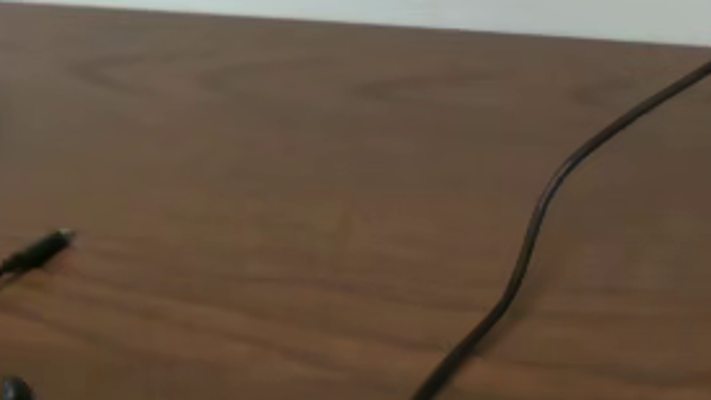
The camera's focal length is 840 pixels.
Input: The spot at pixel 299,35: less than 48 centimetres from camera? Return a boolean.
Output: False
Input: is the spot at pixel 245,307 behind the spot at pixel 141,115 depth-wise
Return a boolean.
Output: False
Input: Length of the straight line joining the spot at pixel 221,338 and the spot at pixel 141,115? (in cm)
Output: 21.3
